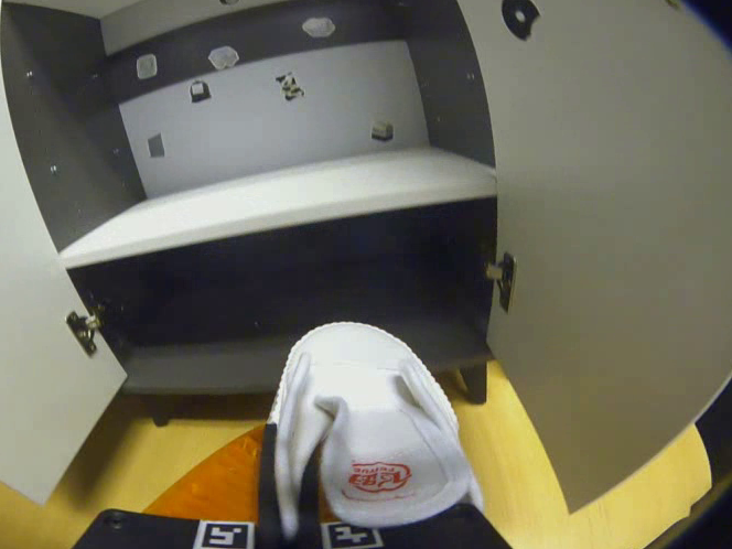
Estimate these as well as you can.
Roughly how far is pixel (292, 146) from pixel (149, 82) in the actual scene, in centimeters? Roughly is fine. Around 28 centimeters.
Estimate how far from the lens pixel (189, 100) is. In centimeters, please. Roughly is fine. The depth is 45 centimeters.
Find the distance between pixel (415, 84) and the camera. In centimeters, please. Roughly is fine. 48 centimeters, roughly.
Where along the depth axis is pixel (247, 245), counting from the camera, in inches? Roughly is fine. Roughly 23 inches from the viewpoint.
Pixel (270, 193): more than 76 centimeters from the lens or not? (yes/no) No
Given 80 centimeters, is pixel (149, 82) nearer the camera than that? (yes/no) Yes
